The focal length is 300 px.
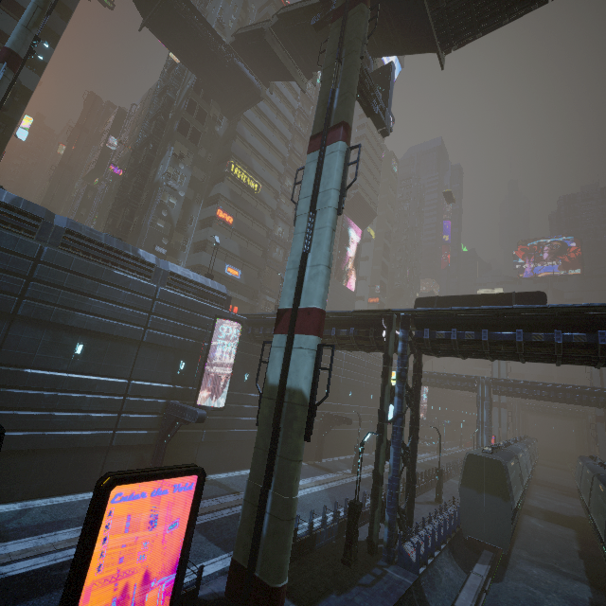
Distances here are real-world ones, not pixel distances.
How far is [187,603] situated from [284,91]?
5455 centimetres

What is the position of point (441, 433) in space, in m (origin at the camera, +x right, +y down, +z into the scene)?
(32.10, 30.13, 70.12)

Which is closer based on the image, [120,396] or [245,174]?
[120,396]

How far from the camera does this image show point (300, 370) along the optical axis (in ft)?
36.7

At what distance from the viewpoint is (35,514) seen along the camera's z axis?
13367 mm

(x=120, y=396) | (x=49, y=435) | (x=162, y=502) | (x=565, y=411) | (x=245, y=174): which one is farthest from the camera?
(x=565, y=411)

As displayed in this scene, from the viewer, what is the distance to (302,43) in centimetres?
2553

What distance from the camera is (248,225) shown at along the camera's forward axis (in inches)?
1522

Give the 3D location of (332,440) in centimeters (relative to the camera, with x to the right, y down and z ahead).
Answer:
(344, 1587, 3491)

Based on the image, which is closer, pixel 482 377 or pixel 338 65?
pixel 338 65

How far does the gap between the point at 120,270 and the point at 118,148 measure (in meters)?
40.2

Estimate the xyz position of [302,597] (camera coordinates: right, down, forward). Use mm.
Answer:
(-17, 10613, 10938)

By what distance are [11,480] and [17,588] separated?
680 cm

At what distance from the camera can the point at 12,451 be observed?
552 inches

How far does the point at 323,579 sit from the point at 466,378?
3518cm

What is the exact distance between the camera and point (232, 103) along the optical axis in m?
35.7

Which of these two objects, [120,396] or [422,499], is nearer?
[120,396]

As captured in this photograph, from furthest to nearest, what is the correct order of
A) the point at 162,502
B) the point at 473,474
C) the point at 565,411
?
1. the point at 565,411
2. the point at 473,474
3. the point at 162,502

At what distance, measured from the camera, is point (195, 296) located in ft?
72.6

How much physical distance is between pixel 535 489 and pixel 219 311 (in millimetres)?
48651

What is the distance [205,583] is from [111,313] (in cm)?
1371

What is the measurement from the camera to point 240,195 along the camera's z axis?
38281mm

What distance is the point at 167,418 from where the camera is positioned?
1911cm
